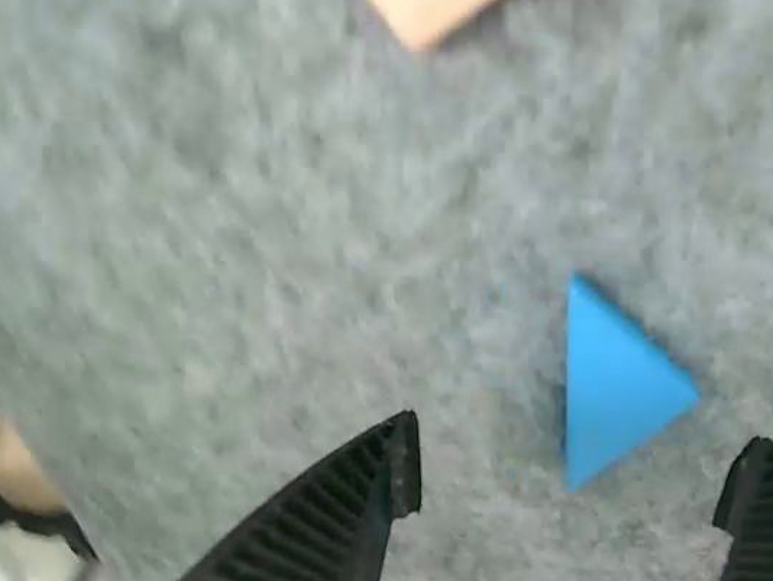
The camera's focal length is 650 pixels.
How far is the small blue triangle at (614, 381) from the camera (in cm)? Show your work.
Real span ≈ 2.4 cm
Endpoints: (567, 381), (694, 383)
Span in the image = √((694 − 567)² + (383 − 381)²) = 127 px
Distance from the camera = focal length × real span / span in the image = 650 × 2.4 / 127 = 12.3 cm
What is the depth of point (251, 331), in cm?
14.3
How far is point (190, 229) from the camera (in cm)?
13.2
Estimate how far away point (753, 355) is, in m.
0.13
